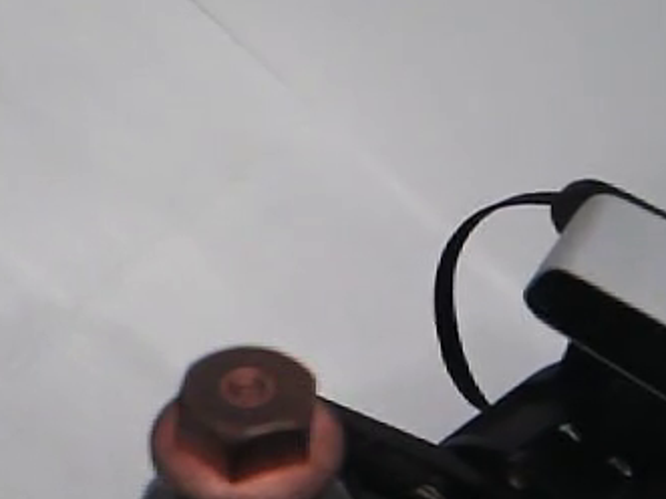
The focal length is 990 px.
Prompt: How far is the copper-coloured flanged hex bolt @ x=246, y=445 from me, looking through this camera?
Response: 91 mm

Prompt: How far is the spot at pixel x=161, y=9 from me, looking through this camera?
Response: 771 mm

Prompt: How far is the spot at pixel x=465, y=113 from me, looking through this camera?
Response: 763 mm

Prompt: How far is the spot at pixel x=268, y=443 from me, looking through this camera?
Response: 92 mm

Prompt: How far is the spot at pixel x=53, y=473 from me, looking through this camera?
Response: 417 mm

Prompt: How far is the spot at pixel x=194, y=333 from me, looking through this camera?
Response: 538 mm

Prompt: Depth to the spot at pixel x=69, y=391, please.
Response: 454 mm

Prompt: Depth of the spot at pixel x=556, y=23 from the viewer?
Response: 713 mm

